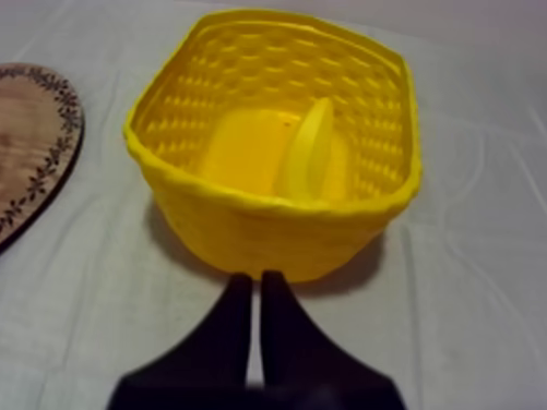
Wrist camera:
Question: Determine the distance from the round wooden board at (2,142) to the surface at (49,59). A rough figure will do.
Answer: ~16 cm

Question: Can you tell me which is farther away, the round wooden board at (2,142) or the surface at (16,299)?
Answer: The round wooden board at (2,142), by depth.

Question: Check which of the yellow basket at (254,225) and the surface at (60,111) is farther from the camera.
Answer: The surface at (60,111) is deeper.

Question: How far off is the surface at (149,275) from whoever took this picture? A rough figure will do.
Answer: Close to 29 cm.

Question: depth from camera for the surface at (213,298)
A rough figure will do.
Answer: It's about 28 cm away.

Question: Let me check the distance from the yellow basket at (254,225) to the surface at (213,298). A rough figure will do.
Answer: Close to 8 cm.

